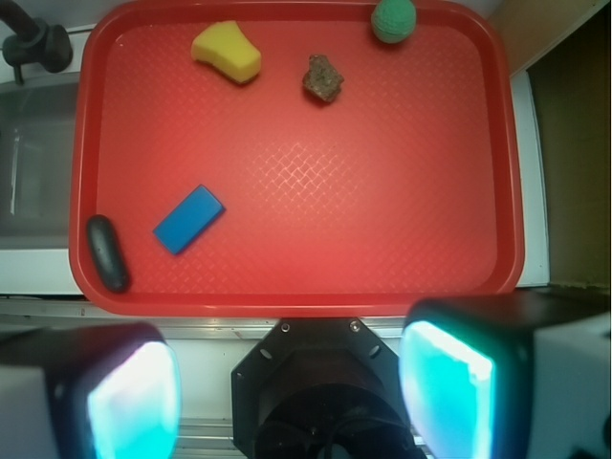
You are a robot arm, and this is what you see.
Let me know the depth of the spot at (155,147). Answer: 316 mm
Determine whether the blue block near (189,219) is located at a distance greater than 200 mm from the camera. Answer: Yes
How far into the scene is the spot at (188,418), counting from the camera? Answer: 300 mm
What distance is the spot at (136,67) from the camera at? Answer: 323 mm
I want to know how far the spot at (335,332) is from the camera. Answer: 290 mm
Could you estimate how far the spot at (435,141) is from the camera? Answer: 321 mm
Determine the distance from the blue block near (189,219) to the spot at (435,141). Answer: 260 mm
